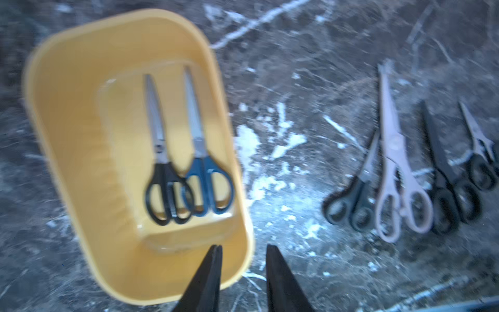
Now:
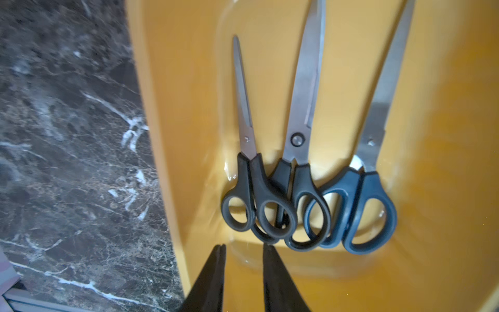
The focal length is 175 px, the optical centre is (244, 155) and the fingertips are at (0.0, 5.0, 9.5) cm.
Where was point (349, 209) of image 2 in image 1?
[203, 184]
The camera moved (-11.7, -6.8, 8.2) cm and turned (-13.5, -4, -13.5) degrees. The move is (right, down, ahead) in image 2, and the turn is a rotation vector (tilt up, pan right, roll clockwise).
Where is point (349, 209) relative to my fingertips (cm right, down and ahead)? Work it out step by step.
Same point in image 1: (203, 184)
Lens distortion: small
Corrected for the turn = (203, 184) rotated by (13.5, 4, 13.5) degrees = (215, 134)
Disparity in x = 215 - 349 = -134 px
Pixels from centre = 215 - 244 = -29 px
Depth = (focal length · move right - pixels from centre · move ahead) / disparity = (175 · (-11.7) - (-29) · 8.2) / (-134) = (-2047.5 - (-237.8)) / (-134) = -1809.7 / (-134) = 13.5 cm
Right of the camera ≈ 8.2 cm
Down from the camera ≈ 3.9 cm
Offset = (right, down, depth) - fingertips = (8.2, 3.9, 13.5) - (0.0, 5.0, 9.5) = (8.2, -1.1, 4.0) cm
If I closed now, would that point be between the fingertips? no
